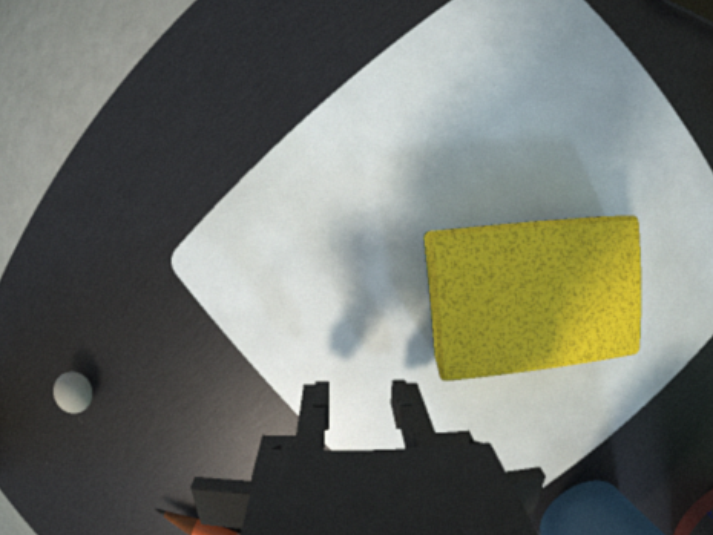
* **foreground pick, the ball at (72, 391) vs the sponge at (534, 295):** sponge
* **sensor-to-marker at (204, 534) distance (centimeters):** 20.2
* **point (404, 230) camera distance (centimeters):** 18.5
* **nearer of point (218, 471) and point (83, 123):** point (218, 471)
